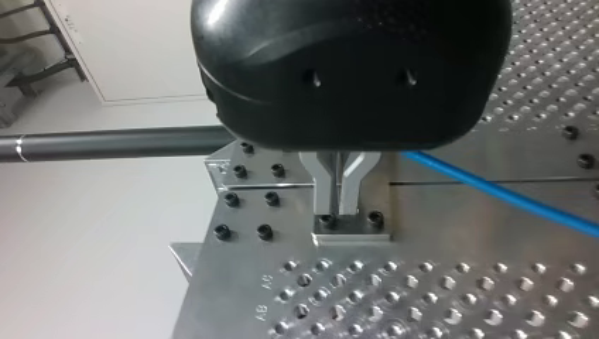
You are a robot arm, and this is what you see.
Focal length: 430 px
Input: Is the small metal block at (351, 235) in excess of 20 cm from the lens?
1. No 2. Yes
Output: 2
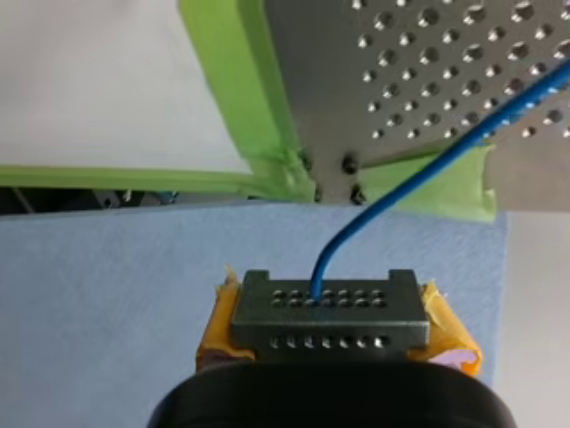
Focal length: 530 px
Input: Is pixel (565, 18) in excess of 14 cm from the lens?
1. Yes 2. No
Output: 1
